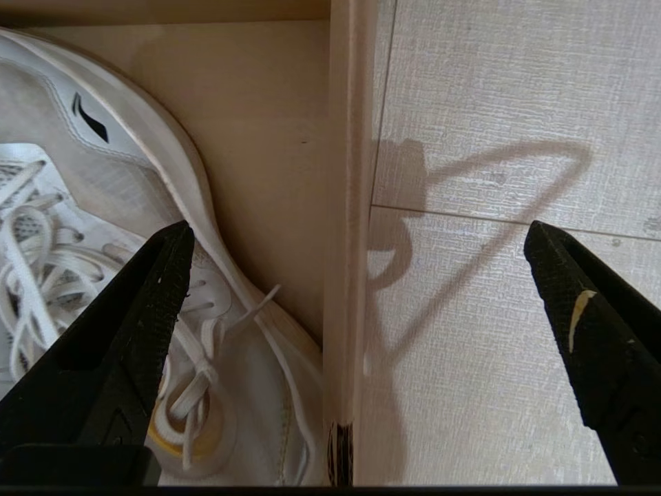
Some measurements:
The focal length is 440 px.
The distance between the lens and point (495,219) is 23.2 centimeters.
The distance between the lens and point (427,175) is 23.1 centimeters.
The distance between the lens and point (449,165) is 22.8 centimeters.
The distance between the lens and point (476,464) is 26.6 centimeters.
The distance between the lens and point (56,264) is 19.3 centimeters.
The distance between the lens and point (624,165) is 21.9 centimeters.
